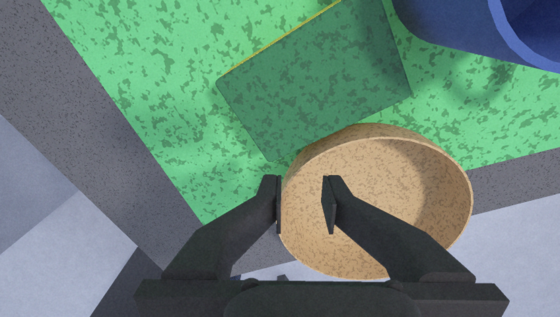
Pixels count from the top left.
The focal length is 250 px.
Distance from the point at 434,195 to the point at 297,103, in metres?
Roughly 0.146 meters
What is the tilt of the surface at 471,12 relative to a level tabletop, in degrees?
Roughly 90 degrees
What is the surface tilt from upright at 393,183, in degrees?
Roughly 90 degrees
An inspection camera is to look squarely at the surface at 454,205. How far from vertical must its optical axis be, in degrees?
Roughly 85 degrees
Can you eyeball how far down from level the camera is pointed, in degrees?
Roughly 60 degrees
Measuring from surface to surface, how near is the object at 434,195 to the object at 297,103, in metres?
Roughly 0.007 meters
